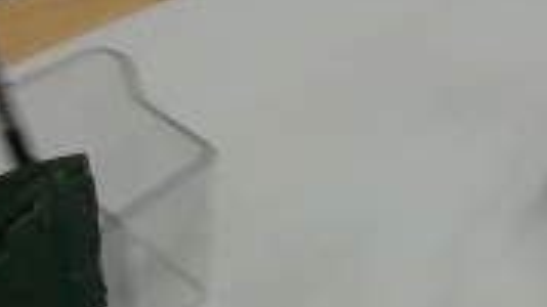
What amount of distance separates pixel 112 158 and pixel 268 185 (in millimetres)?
98

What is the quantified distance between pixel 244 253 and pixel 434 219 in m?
0.102

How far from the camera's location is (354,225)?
1.115 feet

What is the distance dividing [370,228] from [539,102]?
0.174 meters

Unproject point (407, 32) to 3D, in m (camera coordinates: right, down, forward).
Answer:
(0.098, -0.089, 0.479)

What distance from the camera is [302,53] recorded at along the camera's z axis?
0.449 m

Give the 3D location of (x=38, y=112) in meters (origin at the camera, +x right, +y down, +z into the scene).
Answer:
(-0.083, -0.015, 0.252)

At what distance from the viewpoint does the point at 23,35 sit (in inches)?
18.45

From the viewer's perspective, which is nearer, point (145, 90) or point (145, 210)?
point (145, 210)

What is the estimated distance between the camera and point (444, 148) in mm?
389

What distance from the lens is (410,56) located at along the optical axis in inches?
18.01

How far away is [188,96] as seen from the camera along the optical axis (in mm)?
404

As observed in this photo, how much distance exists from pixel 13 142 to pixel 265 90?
203mm

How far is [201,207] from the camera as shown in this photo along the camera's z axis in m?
0.258

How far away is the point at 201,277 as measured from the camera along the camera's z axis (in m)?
0.291

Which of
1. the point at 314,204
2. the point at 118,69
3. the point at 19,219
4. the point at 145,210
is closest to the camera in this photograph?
the point at 19,219

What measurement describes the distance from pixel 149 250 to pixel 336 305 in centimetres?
9.9

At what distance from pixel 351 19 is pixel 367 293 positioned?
24.1 cm

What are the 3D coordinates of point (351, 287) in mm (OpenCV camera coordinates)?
(37, 63, 311)

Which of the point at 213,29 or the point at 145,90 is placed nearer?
the point at 145,90

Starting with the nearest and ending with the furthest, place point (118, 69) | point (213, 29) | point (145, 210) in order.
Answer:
point (145, 210), point (118, 69), point (213, 29)

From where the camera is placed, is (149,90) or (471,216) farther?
(149,90)

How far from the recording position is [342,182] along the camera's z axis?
362 mm
